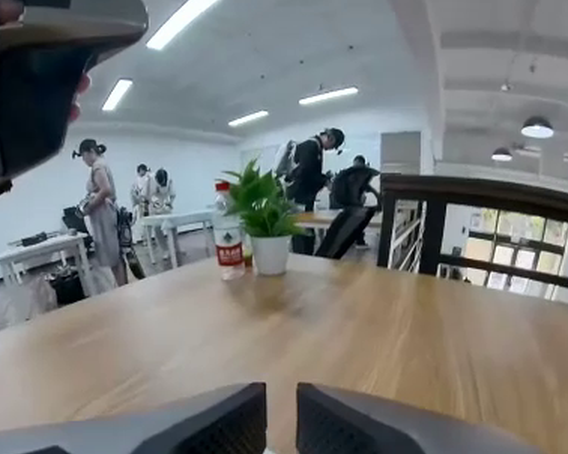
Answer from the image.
Range to the potted plant? Answer in feet.

1.9 ft

Is the spot at pixel (227, 157) less than 46 ft away from where the picture was taken? Answer yes or no.

yes

